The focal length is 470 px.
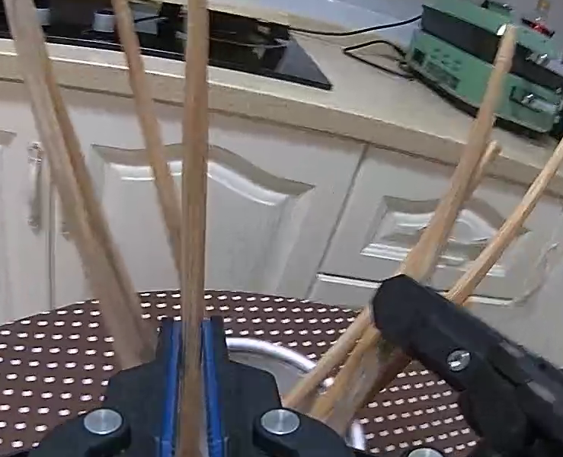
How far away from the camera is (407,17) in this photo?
41.67 inches

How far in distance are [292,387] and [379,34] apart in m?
1.058

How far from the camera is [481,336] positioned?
4.46 inches

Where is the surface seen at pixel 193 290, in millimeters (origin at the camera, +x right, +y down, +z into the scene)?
(-23, 16, 120)

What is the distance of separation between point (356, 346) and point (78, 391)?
6.98 inches

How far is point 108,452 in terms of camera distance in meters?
0.068

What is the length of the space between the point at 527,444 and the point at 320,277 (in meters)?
0.648

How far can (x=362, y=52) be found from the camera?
1.009m

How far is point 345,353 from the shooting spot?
0.169 m

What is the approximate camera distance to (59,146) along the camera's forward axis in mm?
110

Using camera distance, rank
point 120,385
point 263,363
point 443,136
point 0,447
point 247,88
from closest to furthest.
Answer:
point 120,385, point 263,363, point 0,447, point 247,88, point 443,136

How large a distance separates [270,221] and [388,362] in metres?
0.511

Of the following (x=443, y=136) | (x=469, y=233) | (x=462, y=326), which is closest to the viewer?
(x=462, y=326)

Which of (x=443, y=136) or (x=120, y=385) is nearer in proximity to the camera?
(x=120, y=385)

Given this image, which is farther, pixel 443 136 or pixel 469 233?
pixel 469 233

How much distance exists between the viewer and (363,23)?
105.9 cm

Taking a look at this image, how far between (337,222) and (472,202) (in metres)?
0.217

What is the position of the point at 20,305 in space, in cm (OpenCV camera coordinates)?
(-43.9, 13.6, 70.7)

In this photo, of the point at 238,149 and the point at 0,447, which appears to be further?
the point at 238,149

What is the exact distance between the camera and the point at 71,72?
1.641 feet

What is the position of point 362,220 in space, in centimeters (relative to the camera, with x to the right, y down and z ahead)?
(11.7, -1.1, 67.4)

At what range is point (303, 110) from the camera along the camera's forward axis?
0.563m

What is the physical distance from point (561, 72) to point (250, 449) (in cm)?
82.7
